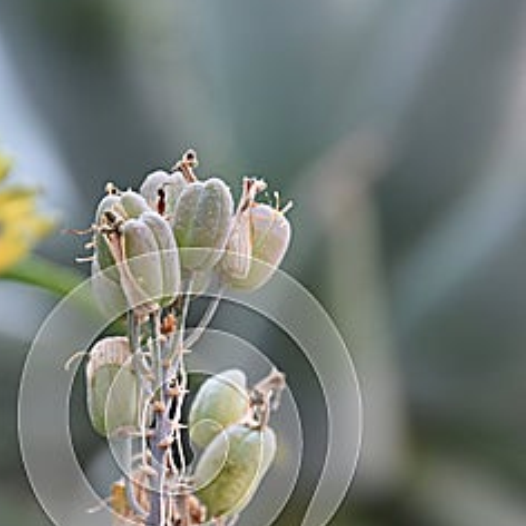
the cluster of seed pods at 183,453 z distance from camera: 495 mm
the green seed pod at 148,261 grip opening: 13 mm
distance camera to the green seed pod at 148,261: 456 mm
